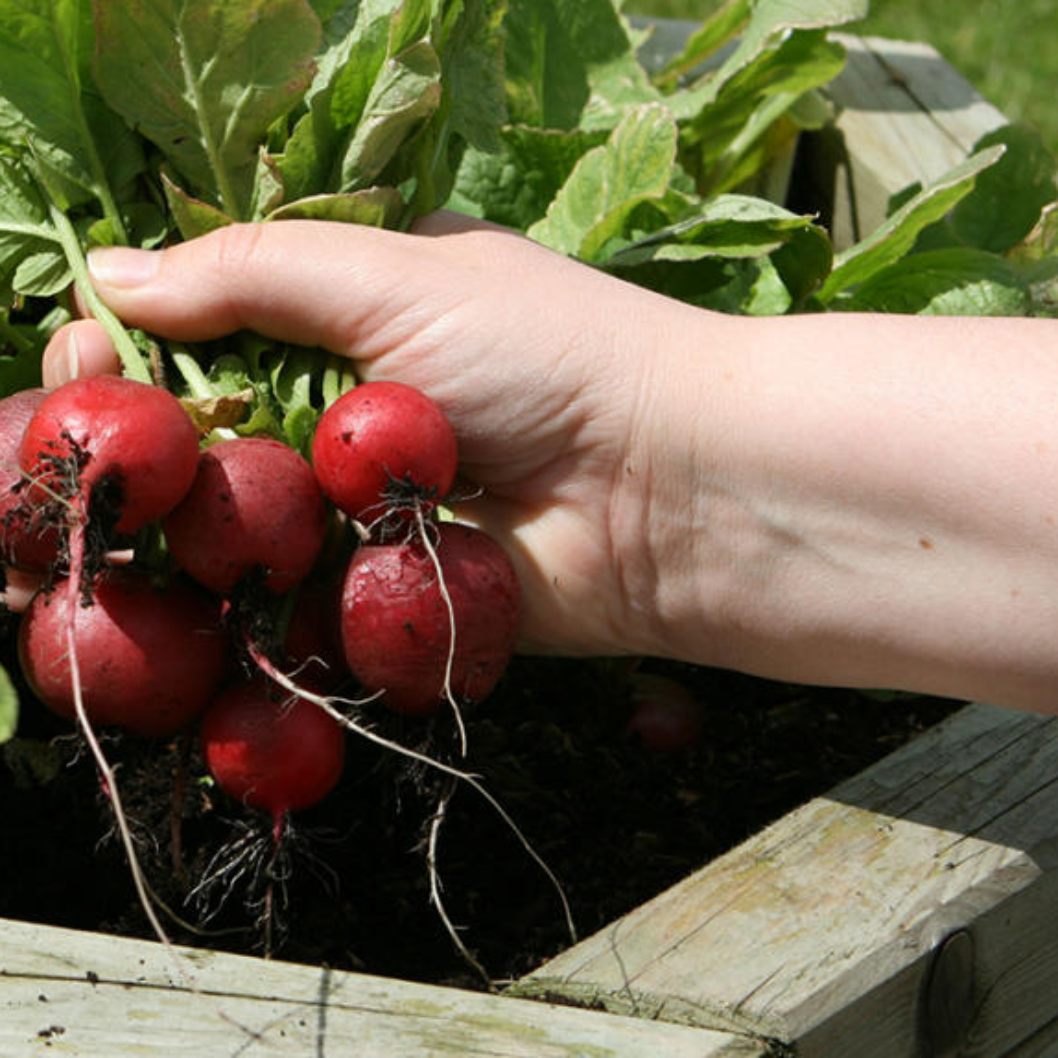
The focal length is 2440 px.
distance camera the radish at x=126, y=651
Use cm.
44.2 centimeters.
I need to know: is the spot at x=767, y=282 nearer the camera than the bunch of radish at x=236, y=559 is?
no
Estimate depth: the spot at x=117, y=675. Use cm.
Estimated at 44.2 centimeters.
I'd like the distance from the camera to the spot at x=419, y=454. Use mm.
Its depth is about 437 millimeters.
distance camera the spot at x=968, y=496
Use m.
The depth is 0.447 meters.
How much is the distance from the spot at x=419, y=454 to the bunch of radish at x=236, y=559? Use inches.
1.5 inches or so.
